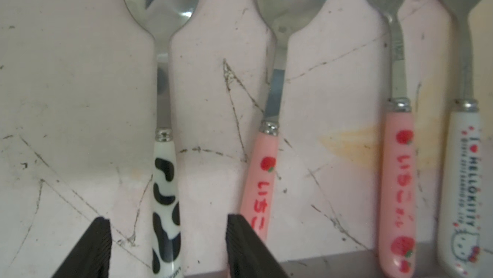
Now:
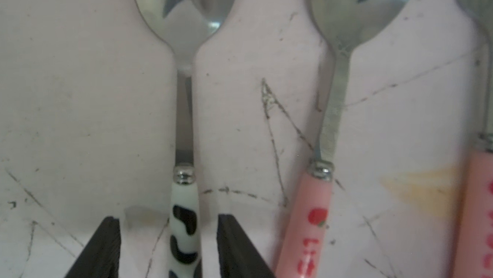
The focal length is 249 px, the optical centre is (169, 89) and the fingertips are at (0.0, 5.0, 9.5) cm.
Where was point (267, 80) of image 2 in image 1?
[227, 60]
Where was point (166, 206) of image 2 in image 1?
[150, 163]
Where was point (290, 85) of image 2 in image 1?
[245, 64]
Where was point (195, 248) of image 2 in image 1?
[173, 193]
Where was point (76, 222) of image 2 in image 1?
[76, 179]
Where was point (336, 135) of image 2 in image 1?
[281, 102]
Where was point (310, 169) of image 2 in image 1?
[262, 128]
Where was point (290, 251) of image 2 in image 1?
[248, 194]
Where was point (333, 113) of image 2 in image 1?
[277, 84]
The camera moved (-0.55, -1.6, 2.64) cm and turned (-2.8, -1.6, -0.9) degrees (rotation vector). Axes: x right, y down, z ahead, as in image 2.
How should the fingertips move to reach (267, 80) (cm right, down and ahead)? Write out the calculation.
Match in image 1: (227, 60)
Lens distortion: small
With the camera's turn undone = (227, 60) rotated by (2.8, 1.6, 0.9) degrees = (235, 48)
Disparity in x = 235 - 267 = -32 px
Pixels from centre = 235 - 169 = 66 px
Depth = (focal length * move right - pixels from centre * move ahead) / disparity = (249 * (-0.55) - 66 * 2.64) / (-32) = (-136.95 - 174.24) / (-32) = -311.19 / (-32) = 9.7 cm
Right of the camera = (x - centre x) * depth / focal length = (267 - 169) * 9.7 / 249 = 3.8 cm
Down from the camera = (y - centre y) * depth / focal length = (80 - 89) * 9.7 / 249 = -0.4 cm
From the fingertips = (right, down, depth) - fingertips = (3.8, -0.4, 9.7) - (0.0, 5.0, 9.5) = (3.8, -5.4, 0.2) cm
Between the fingers? no
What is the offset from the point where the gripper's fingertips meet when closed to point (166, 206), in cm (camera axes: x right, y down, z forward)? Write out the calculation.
Match in image 1: (150, 163)
Lens distortion: small
With the camera's turn undone = (150, 163) rotated by (2.8, 1.6, 0.9) degrees = (156, 150)
Disparity in y = 150 - 206 = -56 px
Pixels from centre = 150 - 89 = 61 px
Depth = (focal length * move down - pixels from centre * move ahead) / disparity = (249 * (-1.6) - 61 * 2.64) / (-56) = (-398.4 - 161.04) / (-56) = -559.44 / (-56) = 10.0 cm
Right of the camera ≈ -0.1 cm
Down from the camera ≈ 4.4 cm
From the fingertips = (right, down, depth) - fingertips = (-0.1, 4.4, 10.0) - (0.0, 5.0, 9.5) = (-0.1, -0.6, 0.5) cm
Between the fingers? maybe
